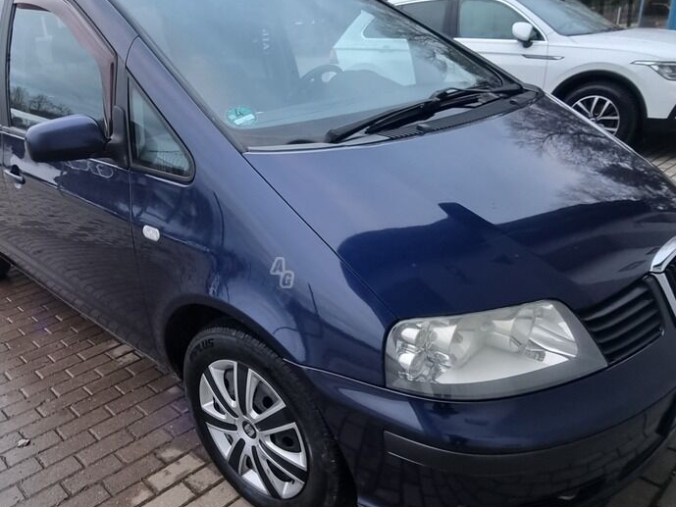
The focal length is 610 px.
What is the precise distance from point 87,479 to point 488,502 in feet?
5.40

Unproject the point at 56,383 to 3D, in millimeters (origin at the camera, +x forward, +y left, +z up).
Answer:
(3075, 1492, -691)

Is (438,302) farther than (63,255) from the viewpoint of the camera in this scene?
No

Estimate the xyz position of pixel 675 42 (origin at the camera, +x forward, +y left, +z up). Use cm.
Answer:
(651, -331, 208)

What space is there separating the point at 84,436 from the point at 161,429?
350 millimetres

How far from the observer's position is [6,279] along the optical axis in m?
4.45

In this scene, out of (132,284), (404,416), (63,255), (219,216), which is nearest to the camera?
(404,416)

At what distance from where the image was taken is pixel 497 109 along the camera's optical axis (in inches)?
101

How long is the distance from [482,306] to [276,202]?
2.14 feet

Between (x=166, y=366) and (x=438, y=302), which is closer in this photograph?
(x=438, y=302)

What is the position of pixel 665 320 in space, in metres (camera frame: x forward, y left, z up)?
(1.94, -0.97, -0.21)

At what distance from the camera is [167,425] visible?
8.96 ft

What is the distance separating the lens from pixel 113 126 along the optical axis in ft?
7.30

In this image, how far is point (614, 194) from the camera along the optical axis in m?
2.14

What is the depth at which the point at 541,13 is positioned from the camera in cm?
685

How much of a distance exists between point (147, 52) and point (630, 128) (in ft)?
18.2

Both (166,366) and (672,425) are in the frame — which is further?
(166,366)

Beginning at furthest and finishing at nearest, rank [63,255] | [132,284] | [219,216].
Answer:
[63,255] → [132,284] → [219,216]

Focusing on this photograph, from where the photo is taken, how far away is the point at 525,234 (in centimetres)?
184

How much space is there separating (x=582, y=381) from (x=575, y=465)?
0.22m

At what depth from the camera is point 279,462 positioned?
2055mm

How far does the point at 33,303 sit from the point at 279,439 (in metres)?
2.77

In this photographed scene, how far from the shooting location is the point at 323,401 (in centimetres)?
174
